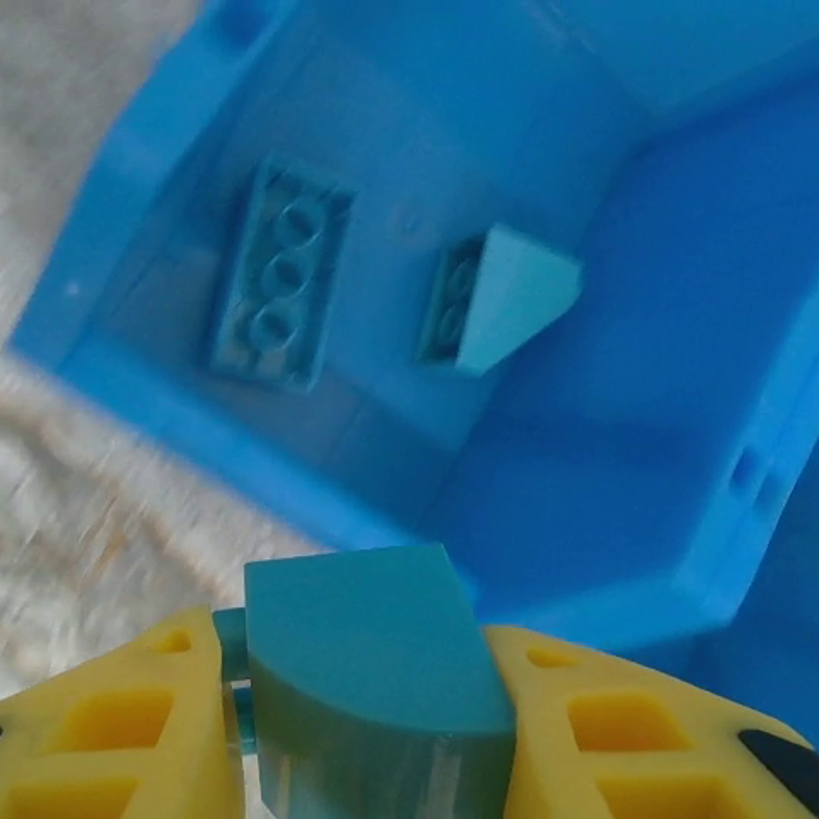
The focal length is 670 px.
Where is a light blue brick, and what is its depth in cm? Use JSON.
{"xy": [376, 657], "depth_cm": 7.2}
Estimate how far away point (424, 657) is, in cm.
7.2
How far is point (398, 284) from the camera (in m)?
0.24
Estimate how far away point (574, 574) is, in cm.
17.2
